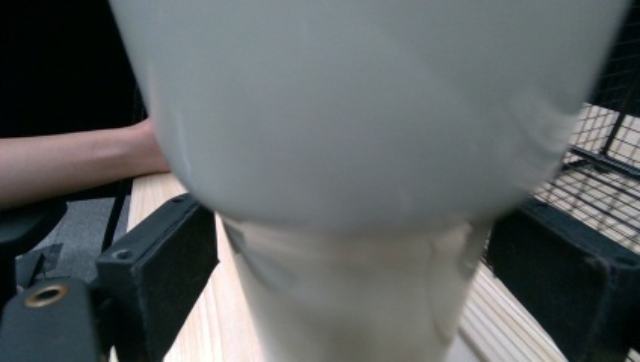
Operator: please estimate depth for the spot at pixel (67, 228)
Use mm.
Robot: About 1341mm
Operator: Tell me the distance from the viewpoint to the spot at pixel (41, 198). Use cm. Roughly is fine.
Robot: About 31cm
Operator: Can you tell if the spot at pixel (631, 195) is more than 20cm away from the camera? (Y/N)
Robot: Y
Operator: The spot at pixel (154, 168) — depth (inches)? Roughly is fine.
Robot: About 14in
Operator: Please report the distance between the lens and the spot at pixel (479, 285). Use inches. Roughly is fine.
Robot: About 8in
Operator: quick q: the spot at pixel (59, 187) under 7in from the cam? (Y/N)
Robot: N
